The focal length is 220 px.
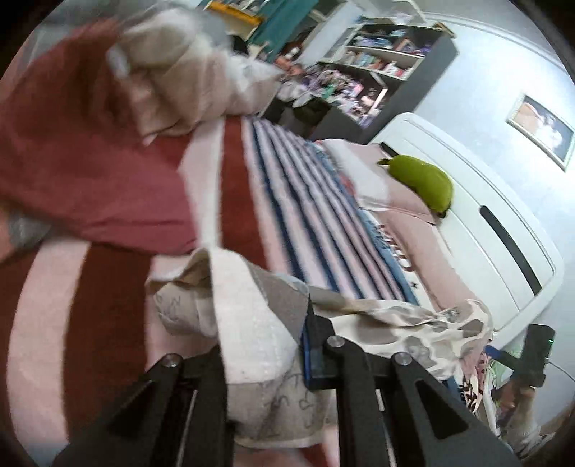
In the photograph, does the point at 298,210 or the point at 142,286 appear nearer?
the point at 142,286

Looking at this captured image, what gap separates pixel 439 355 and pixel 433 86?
1834 mm

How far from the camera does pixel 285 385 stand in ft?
0.236

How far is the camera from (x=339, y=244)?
0.479 m

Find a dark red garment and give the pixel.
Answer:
[90,172]

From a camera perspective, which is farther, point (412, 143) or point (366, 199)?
point (412, 143)

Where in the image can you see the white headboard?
[485, 216]

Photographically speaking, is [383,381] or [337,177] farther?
[337,177]

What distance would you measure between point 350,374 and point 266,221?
328 mm

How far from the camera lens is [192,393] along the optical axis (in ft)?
0.204

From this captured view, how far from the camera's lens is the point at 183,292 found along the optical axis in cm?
10.7

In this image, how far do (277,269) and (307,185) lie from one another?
1.279 feet

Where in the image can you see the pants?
(248, 323)

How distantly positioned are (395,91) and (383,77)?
250 millimetres

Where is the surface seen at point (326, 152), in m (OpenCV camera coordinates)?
(0.229, -0.504, 1.154)

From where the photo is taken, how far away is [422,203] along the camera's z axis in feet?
2.781

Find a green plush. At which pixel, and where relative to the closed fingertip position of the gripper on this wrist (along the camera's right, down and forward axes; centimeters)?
(424, 180), offset (63.1, -31.4, 69.7)

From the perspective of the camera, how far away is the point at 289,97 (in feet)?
5.148

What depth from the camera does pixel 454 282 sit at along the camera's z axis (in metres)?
0.621

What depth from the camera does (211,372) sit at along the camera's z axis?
62 mm

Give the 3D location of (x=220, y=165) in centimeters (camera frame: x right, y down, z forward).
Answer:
(-13.4, -16.0, 42.7)
